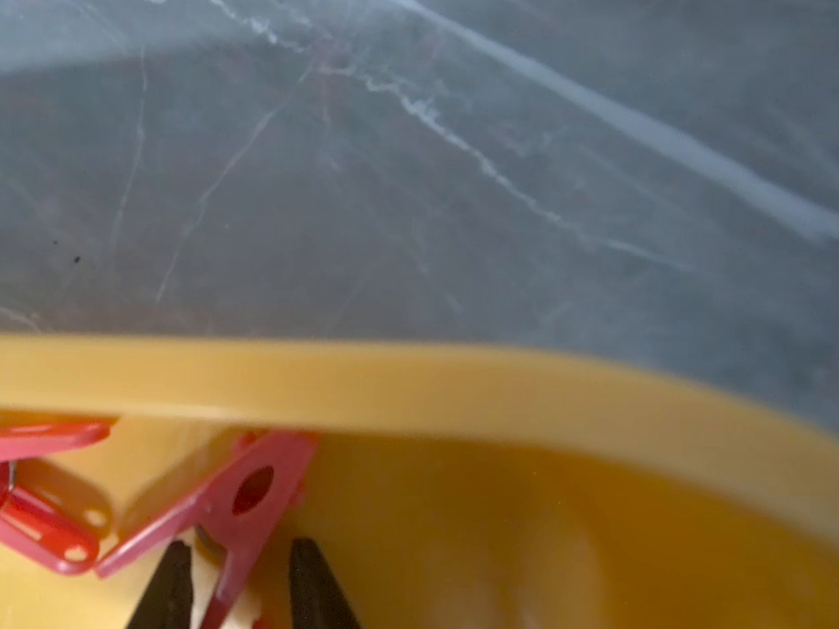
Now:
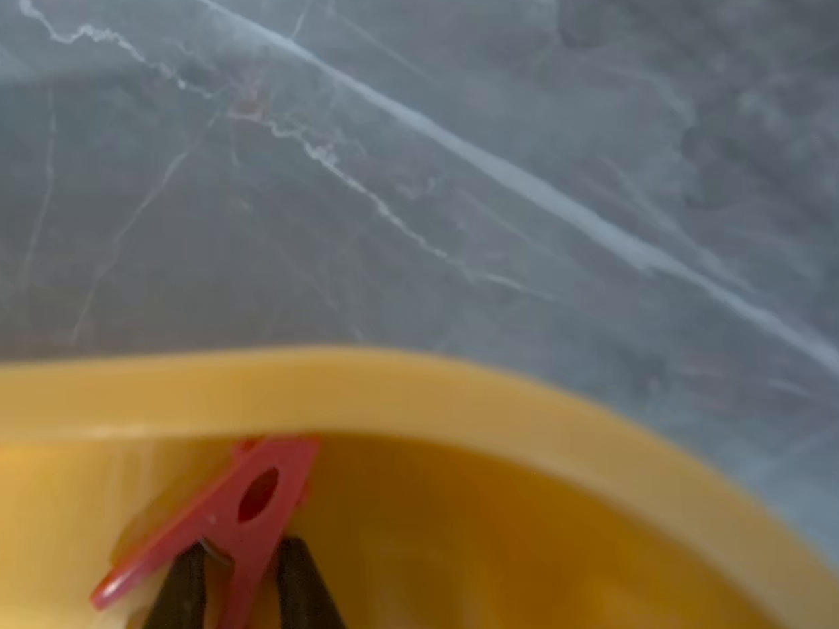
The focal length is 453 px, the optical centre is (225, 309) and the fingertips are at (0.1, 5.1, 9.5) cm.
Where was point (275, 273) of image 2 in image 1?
[363, 236]
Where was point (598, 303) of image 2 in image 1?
[748, 276]
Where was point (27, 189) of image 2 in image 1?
[118, 152]
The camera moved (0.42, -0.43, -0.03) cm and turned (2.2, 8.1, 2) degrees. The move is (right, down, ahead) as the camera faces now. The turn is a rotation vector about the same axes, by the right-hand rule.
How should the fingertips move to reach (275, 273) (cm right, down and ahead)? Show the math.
Same point in image 1: (363, 236)
Lens distortion: small, but non-square pixels can throw off triangulation
Depth ≈ 10.1 cm
Right of the camera = (x - centre x) * depth / focal length = (275 - 225) * 10.1 / 453 = 1.1 cm
Down from the camera = (y - centre y) * depth / focal length = (273 - 309) * 10.1 / 453 = -0.8 cm
Offset = (right, down, depth) - fingertips = (1.1, -0.8, 10.1) - (0.1, 5.1, 9.5) = (1.0, -5.9, 0.6) cm
Would closing now pinch that exact spot? no
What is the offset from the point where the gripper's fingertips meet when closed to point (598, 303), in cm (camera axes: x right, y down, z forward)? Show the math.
Same point in image 1: (748, 276)
Lens distortion: small
With the camera's turn undone = (748, 276) rotated by (-2.2, -8.1, -2) degrees = (617, 282)
Shift in y = 282 - 303 = -21 px
Pixels from centre = 282 - 309 = -27 px
Depth = (focal length * move down - pixels from centre * move ahead) / shift = (453 * (-0.43) - (-27) * (-0.03)) / (-21) = (-194.79 - 0.81) / (-21) = -195.6 / (-21) = 9.3 cm
Right of the camera = (x - centre x) * depth / focal length = (598 - 225) * 9.3 / 453 = 7.7 cm
Down from the camera = (y - centre y) * depth / focal length = (303 - 309) * 9.3 / 453 = -0.1 cm
Offset = (right, down, depth) - fingertips = (7.7, -0.1, 9.3) - (0.1, 5.1, 9.5) = (7.6, -5.2, -0.2) cm
Would closing now pinch that exact spot? no
